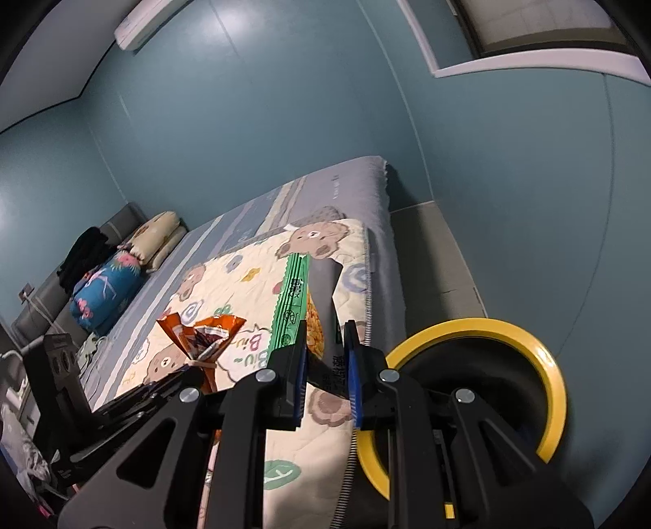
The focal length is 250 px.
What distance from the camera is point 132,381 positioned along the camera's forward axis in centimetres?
57.0

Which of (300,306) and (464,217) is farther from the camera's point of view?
(464,217)

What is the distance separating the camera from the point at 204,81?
50.22 inches

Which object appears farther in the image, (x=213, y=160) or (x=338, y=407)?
(x=213, y=160)

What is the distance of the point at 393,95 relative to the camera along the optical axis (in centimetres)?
125.6

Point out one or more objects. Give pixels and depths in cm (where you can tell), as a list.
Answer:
- yellow-rimmed bin (545,366)
- green wrapper (295,301): 12.8 cm

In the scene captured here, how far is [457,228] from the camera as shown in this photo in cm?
111.4

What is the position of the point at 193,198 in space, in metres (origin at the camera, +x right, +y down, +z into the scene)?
(-1.158, -0.573, 1.902)

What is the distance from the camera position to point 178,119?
1465mm

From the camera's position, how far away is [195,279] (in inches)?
36.49

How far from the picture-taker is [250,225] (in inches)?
52.72

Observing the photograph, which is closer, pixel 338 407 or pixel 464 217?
pixel 338 407

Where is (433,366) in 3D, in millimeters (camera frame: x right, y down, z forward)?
(163, 156, 338)

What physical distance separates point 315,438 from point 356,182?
3.445ft

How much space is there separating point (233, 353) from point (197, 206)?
72.66 inches

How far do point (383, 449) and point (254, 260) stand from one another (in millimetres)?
677

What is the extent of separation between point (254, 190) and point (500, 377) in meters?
1.877

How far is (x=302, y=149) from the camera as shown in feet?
5.153
